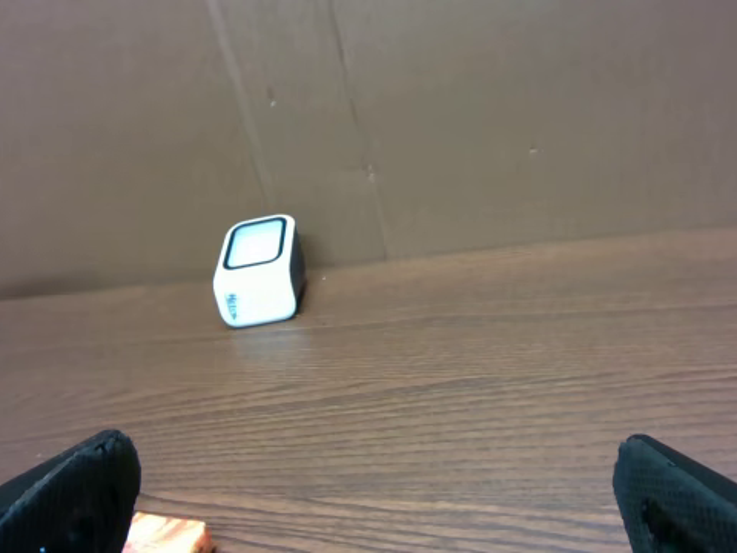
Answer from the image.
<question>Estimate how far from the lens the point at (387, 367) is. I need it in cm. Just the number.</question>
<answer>44.0</answer>
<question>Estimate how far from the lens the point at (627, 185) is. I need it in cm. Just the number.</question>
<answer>54.9</answer>
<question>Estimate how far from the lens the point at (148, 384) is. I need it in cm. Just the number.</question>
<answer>50.5</answer>
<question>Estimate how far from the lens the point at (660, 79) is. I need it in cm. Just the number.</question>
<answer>49.5</answer>
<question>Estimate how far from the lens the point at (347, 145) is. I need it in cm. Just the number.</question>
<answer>60.6</answer>
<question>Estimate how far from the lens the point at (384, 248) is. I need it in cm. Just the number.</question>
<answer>65.7</answer>
